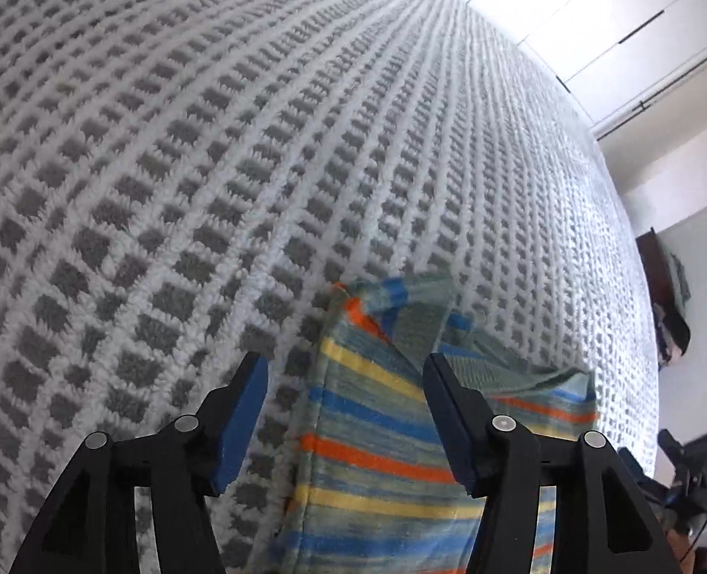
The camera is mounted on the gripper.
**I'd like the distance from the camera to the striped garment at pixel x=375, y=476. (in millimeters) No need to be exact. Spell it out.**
One hundred fifty millimetres

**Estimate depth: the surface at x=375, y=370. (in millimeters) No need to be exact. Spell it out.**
One hundred seventy-two millimetres

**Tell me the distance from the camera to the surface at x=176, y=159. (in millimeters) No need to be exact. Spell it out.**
One hundred fifty millimetres

